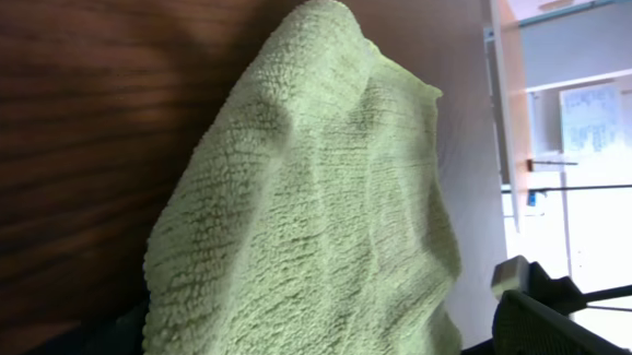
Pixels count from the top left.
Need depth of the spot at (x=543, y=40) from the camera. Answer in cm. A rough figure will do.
273 cm
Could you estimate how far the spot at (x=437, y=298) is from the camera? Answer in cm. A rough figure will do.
27 cm
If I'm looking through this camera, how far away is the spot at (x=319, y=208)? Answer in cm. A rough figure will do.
16 cm
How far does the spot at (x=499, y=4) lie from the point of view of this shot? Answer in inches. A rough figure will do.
46 in
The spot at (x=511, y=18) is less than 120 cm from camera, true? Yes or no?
no
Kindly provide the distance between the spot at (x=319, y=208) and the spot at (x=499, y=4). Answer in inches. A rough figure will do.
52 in
